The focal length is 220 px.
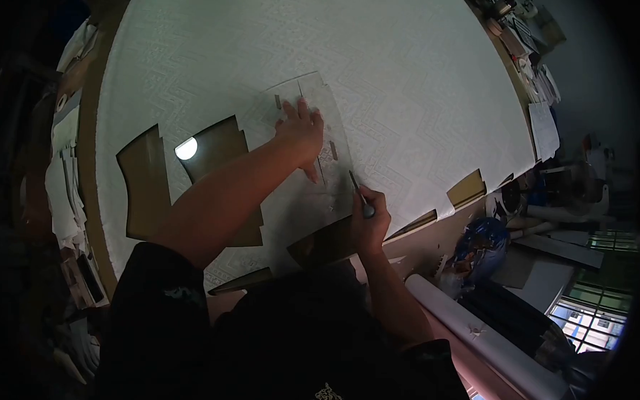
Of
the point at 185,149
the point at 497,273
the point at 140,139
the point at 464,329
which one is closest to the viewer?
the point at 140,139

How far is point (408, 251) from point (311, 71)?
1332mm

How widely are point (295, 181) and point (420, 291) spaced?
46.31 inches

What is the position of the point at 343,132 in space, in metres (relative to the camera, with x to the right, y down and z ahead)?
(0.051, -0.143, 0.455)

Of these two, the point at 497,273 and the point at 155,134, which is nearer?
the point at 155,134

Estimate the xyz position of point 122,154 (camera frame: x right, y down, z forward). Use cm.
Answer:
(-50.7, -11.2, 38.5)

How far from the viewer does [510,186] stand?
1629 millimetres

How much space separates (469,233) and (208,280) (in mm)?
1839

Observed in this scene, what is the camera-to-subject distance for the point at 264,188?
0.27 meters

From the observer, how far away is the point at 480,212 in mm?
1573

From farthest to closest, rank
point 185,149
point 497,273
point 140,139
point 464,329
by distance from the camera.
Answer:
point 185,149
point 497,273
point 464,329
point 140,139

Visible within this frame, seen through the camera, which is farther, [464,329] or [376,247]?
[464,329]

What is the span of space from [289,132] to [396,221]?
1.005 ft

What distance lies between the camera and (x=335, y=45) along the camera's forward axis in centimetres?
45.5

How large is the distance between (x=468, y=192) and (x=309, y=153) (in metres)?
0.46

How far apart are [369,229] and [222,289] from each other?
0.34 m

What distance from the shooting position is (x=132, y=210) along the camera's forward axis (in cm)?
39.0

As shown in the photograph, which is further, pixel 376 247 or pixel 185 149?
pixel 185 149

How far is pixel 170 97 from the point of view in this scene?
40.2 cm

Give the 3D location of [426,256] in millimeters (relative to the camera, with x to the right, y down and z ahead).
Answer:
(800, 432, 1481)

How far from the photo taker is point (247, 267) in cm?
42.8

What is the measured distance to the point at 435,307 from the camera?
3.361ft

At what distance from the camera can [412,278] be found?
1354mm
